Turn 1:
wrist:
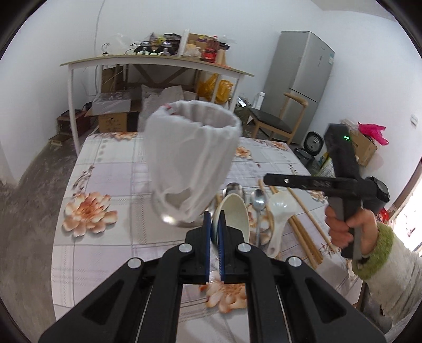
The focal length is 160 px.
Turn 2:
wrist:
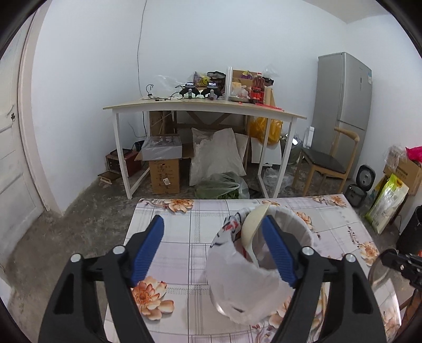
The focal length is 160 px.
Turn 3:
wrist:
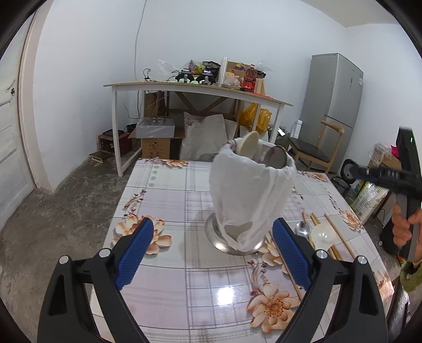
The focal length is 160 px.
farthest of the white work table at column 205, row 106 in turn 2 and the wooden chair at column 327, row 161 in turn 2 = the wooden chair
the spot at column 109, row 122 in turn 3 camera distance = 1.586 m
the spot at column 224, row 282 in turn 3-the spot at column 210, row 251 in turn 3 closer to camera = the spot at column 224, row 282 in turn 3
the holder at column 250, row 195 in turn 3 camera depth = 0.185 m
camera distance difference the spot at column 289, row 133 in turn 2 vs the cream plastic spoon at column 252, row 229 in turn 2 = 0.697 m
